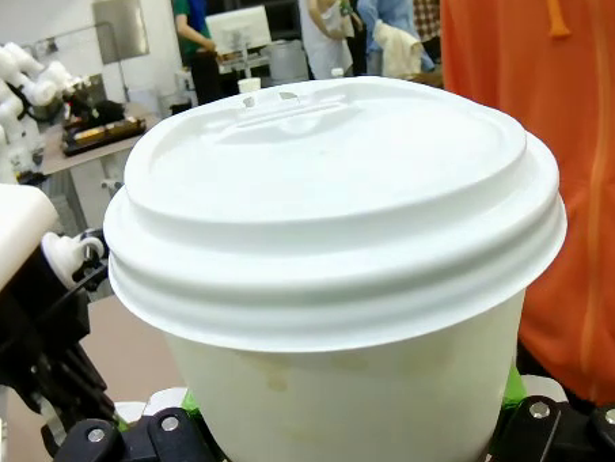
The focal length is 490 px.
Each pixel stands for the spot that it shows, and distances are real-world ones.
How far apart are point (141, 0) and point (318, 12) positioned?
365.7 centimetres

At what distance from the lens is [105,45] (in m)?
5.524

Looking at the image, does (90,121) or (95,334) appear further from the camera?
(90,121)

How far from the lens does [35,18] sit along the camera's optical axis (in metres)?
5.003

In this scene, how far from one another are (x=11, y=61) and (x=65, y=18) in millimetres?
3962

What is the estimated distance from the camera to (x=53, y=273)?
0.254 metres

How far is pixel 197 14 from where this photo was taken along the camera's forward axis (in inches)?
157.82

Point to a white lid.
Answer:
[333,197]

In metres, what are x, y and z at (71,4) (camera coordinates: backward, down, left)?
(-5.151, -2.732, 2.925)

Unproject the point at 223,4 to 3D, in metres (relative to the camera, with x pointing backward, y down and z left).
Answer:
(-5.961, -2.943, 1.123)

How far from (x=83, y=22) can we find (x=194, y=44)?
2.329 metres

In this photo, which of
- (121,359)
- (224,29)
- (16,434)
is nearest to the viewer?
(16,434)

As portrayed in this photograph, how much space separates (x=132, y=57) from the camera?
18.846 feet

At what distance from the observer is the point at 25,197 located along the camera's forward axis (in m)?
0.206

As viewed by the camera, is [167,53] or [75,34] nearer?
[75,34]

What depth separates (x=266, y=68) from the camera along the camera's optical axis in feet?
17.344

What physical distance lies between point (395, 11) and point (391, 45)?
284 mm

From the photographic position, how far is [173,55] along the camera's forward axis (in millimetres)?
5970
